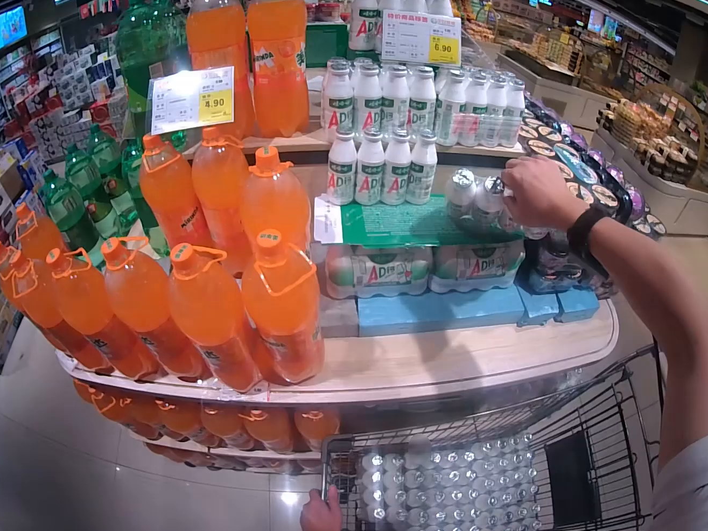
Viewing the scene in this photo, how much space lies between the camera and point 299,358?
1.690 feet

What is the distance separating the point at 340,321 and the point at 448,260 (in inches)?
9.15

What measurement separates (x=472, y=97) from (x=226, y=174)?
451 mm

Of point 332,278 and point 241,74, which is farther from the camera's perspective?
point 332,278

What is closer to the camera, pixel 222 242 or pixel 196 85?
pixel 196 85

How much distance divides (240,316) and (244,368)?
0.123m

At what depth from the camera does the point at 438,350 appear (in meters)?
0.630

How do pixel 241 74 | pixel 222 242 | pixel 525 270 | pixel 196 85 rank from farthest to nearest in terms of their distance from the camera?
1. pixel 525 270
2. pixel 222 242
3. pixel 241 74
4. pixel 196 85

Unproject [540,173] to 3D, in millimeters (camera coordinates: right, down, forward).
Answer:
(237, -114, 362)

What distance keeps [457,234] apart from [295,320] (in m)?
0.314

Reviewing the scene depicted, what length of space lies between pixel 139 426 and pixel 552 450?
3.885 feet

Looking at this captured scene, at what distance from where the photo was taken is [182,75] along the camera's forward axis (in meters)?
0.423

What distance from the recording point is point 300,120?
575 mm

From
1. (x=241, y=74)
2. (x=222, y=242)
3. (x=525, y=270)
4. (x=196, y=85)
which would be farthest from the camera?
(x=525, y=270)

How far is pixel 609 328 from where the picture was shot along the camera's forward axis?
65.5cm

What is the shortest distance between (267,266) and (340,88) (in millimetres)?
324

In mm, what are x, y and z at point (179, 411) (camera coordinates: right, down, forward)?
(-400, 341, 636)

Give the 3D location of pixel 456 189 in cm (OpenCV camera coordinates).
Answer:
(15.5, -11.3, 47.6)

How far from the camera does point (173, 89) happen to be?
42.5 centimetres

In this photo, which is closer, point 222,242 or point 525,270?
point 222,242

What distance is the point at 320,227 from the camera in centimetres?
56.9

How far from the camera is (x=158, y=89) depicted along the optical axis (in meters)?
0.420

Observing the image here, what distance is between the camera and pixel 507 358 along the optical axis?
602mm
